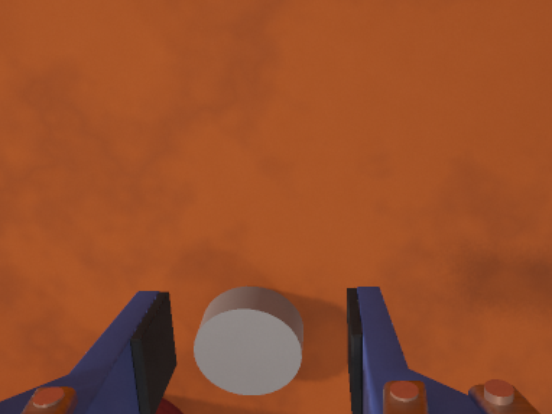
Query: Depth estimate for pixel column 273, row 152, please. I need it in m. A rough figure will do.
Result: 0.17 m.
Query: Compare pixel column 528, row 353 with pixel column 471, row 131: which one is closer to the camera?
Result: Pixel column 471, row 131.
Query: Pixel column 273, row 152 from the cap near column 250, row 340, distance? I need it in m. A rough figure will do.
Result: 0.06 m.
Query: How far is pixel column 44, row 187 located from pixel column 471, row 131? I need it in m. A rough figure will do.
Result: 0.14 m.
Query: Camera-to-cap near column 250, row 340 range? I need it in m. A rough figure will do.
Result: 0.19 m.
